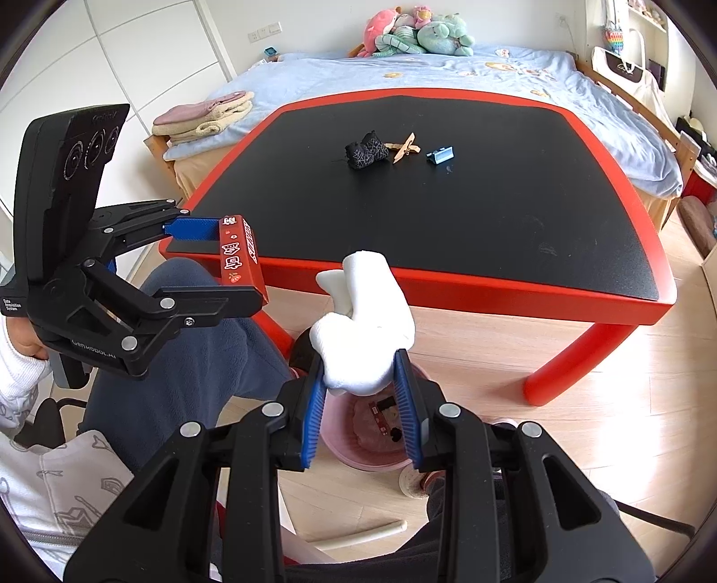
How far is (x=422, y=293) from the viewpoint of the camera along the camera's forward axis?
0.241 metres

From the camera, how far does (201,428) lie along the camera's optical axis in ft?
0.212

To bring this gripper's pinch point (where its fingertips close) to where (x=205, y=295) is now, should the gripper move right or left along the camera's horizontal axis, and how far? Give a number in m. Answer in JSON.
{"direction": "left", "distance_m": 0.073}

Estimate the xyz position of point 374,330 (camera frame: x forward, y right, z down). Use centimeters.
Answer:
(11.3, 0.7, 1.6)

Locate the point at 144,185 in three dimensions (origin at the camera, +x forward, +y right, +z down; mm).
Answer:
(1119, -1189, -583)

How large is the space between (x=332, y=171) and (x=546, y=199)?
26.9 centimetres

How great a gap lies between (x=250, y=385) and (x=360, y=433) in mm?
318

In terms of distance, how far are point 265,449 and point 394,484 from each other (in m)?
0.597

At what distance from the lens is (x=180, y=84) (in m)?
1.102

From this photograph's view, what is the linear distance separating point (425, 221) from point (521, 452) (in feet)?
0.769

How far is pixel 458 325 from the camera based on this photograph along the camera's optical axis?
0.677m

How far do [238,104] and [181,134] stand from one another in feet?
0.844

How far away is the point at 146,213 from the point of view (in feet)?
0.507

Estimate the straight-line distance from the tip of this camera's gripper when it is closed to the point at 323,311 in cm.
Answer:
66.5

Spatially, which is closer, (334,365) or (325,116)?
(334,365)

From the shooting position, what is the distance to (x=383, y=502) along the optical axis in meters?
0.481

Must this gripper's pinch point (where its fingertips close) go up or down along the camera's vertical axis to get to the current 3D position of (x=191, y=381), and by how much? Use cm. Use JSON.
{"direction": "down", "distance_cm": 5.7}

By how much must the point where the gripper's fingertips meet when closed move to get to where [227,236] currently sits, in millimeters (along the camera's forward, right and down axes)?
(29, -83, -70)

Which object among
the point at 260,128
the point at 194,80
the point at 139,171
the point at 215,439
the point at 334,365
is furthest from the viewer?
the point at 194,80

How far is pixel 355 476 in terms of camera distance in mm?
528

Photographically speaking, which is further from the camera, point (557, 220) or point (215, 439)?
point (557, 220)

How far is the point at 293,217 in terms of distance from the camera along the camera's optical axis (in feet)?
1.004

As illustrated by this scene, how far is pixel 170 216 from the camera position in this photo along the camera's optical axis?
0.158m

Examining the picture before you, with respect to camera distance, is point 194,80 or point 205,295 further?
point 194,80

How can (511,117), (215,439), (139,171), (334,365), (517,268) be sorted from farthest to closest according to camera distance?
(139,171), (511,117), (517,268), (334,365), (215,439)

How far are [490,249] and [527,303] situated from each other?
0.194 ft

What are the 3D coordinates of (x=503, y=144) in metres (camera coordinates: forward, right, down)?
(0.315, 0.207, -0.208)
